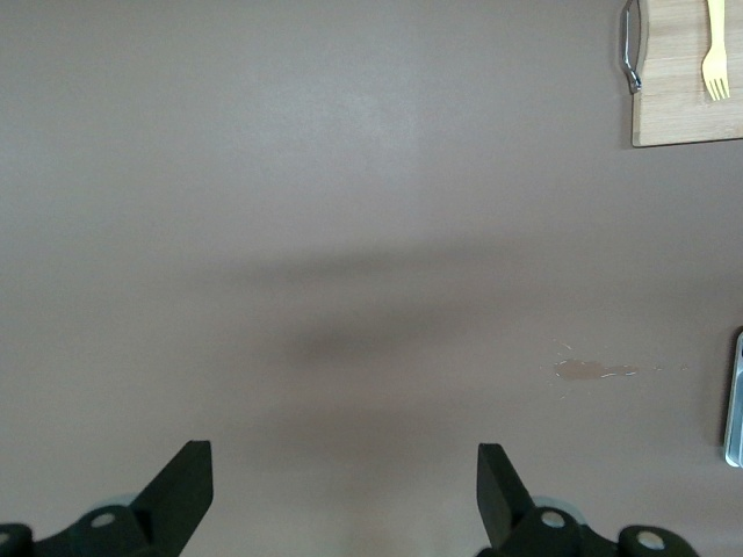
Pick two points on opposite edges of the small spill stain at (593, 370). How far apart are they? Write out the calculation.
True span ~ 11.6 cm
Opposite edges: (554, 370), (639, 370)
Apparent span = 639 - 554 = 85 px
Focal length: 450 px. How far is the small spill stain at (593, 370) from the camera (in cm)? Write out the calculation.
Depth = focal length * true span / apparent span = 450 * 11.6 / 85 = 61.4 cm
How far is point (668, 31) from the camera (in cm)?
49.6
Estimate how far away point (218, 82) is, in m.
0.492
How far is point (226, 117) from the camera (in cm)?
50.1
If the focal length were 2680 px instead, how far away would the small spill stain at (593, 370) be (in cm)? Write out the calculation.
Depth = focal length * true span / apparent span = 2680 * 11.6 / 85 = 365.7 cm
